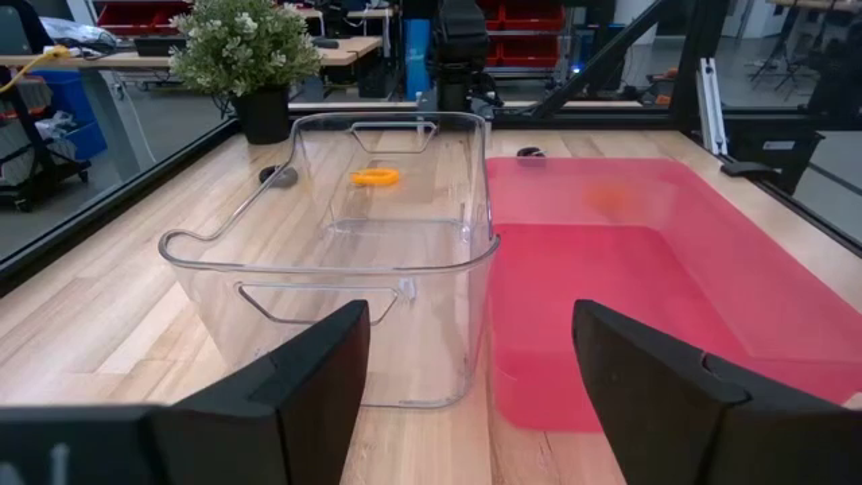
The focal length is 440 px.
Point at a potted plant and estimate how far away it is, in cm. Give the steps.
Position in the image: (249, 53)
Edges: (171, 72), (317, 72)
Apparent size = 317 - 171 = 146 px
Physical size: about 19.6 cm
Depth = focal length * physical size / apparent size = 440 * 19.6 / 146 = 59.1 cm
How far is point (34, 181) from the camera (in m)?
2.638
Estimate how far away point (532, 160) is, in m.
0.417
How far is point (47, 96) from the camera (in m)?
2.792
